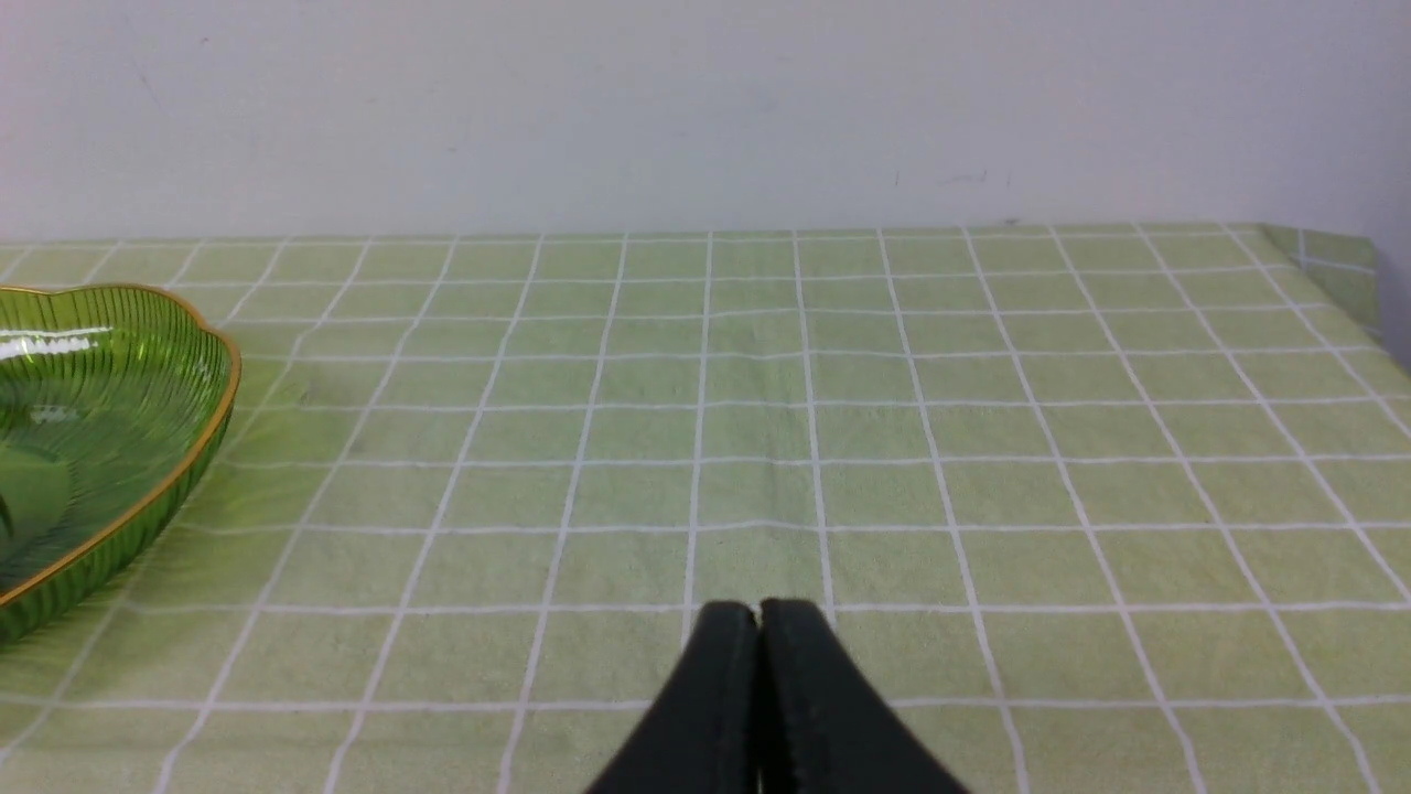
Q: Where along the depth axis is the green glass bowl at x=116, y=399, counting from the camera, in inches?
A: 16.9 inches from the camera.
